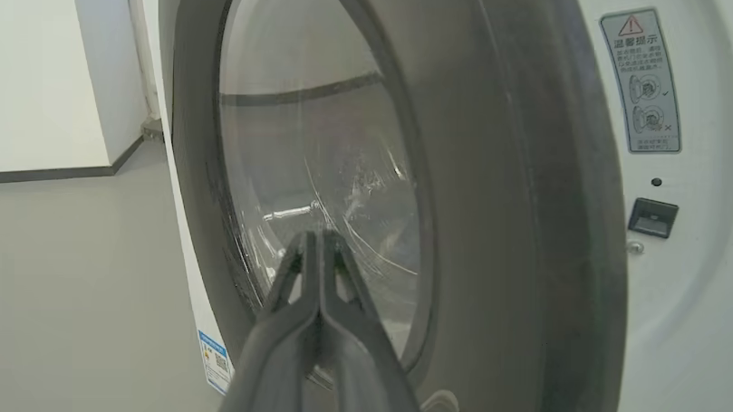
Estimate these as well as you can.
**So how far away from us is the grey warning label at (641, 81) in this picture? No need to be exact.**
around 254 millimetres

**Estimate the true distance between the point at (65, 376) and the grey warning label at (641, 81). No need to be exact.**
around 855 millimetres

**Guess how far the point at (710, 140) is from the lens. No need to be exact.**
around 246 millimetres

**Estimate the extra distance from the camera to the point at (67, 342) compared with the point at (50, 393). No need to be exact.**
around 102 millimetres

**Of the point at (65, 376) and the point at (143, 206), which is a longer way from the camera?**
the point at (143, 206)

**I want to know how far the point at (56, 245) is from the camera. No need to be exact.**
around 1065 millimetres

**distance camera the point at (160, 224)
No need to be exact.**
around 1201 millimetres

